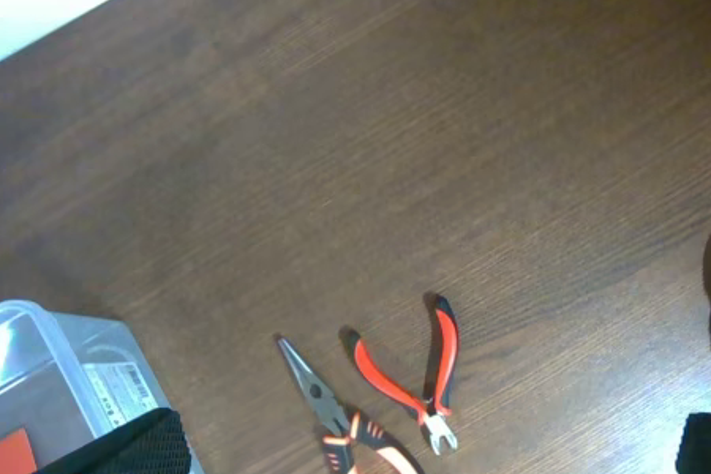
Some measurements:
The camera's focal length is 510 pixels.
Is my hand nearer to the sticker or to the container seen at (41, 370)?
the sticker
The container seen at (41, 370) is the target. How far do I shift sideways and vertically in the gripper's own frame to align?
29.6 cm left, 17.1 cm down
